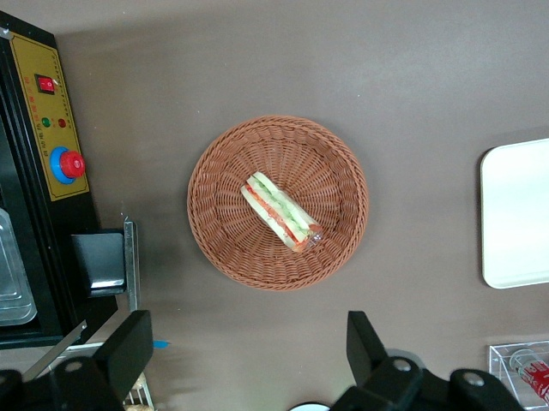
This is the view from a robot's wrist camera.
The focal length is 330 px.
Suppose the sandwich and the basket near 225,171 traded containers that were each made to measure. Which would end up with spare room, the basket near 225,171 or the sandwich?
=> The sandwich.
Is it a mistake to think the sandwich is smaller in real life than the basket near 225,171?
=> No.
